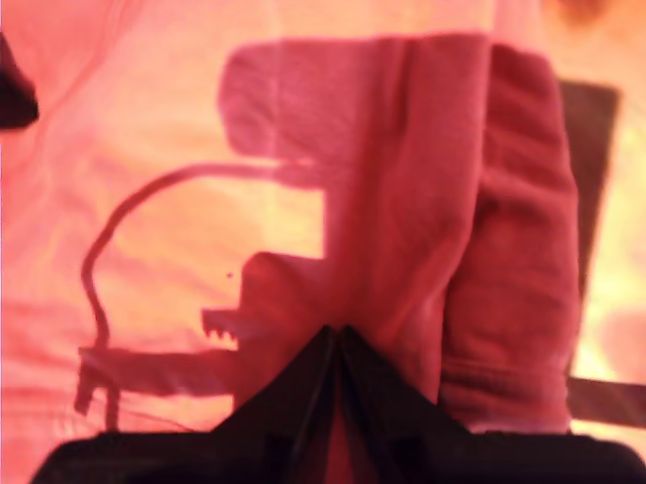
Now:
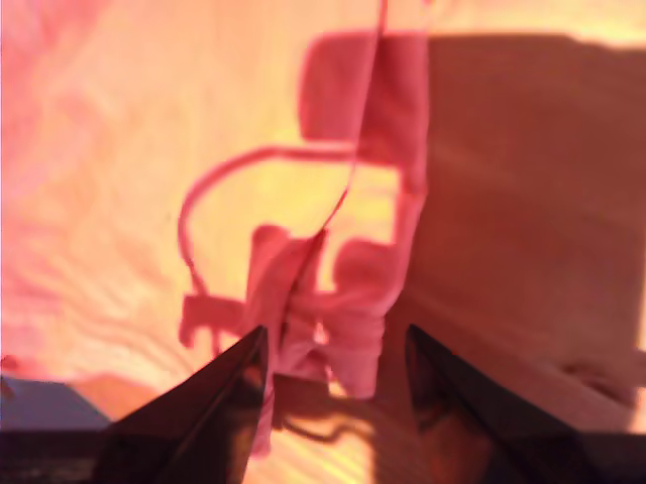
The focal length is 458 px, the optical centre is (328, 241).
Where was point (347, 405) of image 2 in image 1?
out of view
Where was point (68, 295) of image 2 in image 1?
out of view
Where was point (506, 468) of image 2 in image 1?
on the gripper
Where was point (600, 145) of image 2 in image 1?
out of view
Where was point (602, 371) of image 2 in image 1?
out of view
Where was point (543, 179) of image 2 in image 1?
out of view
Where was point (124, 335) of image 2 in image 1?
out of view
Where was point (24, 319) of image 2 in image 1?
out of view
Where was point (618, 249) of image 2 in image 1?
out of view
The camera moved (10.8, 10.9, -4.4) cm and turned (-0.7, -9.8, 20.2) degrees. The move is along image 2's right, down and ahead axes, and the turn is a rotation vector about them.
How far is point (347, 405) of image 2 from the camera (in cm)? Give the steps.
In image 1: out of view, so can't triangulate
Depth by eye ≈ 17.3 cm
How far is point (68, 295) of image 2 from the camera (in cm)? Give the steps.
In image 1: out of view, so can't triangulate
Depth by eye ≈ 20.1 cm
